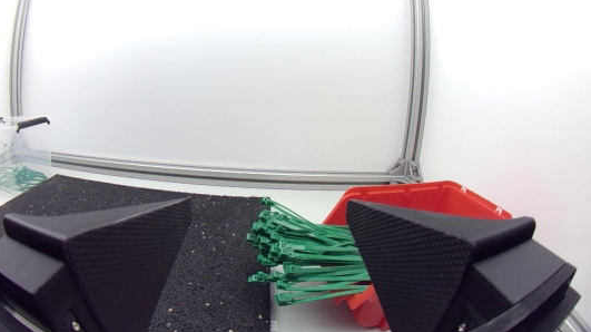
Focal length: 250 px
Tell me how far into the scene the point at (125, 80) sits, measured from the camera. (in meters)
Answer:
0.538 meters
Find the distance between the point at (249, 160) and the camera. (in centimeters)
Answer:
64.0 centimeters
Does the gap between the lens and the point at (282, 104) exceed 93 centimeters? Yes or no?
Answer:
No
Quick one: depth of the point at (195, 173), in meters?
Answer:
0.592 meters
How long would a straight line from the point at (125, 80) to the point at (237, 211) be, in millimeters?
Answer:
469 millimeters
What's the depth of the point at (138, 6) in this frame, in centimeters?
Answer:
47.5 centimeters
